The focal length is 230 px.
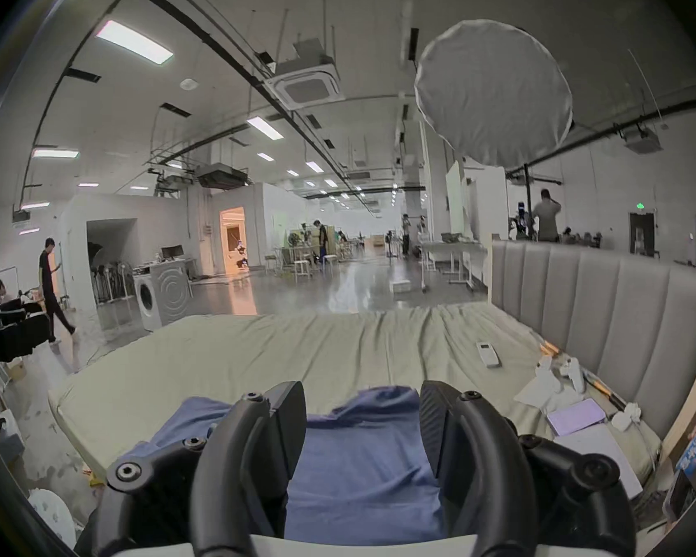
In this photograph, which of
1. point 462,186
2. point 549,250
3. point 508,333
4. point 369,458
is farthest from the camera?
point 462,186

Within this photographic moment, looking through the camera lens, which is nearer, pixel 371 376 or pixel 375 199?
pixel 371 376

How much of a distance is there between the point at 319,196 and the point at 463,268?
5293mm

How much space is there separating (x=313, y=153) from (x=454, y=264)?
5.711 meters

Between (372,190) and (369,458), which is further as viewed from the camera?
(372,190)

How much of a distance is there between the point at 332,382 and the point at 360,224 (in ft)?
24.055

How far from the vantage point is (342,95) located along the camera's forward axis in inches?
120.38

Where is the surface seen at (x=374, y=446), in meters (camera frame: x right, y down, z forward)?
(0.047, 0.326, 0.378)

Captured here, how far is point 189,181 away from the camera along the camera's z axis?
6116 mm

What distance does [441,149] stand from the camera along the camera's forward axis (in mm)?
5270

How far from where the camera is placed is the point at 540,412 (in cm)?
34.7

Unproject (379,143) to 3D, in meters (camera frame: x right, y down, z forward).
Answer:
(1.037, -4.710, 7.240)

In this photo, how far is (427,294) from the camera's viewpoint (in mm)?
3246

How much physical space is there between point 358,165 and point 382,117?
1.894m

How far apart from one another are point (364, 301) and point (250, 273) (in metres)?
4.661

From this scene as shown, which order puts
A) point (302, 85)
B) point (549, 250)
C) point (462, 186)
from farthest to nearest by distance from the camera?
point (462, 186)
point (302, 85)
point (549, 250)

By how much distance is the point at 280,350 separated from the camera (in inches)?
33.21

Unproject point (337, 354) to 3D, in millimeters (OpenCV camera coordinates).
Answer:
(-40, 266, 795)

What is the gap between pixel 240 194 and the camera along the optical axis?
6854 millimetres

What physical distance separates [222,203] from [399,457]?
8.406m

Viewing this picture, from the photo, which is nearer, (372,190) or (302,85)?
(302,85)

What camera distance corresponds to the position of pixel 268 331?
1.053 metres

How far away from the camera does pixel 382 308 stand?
2825mm
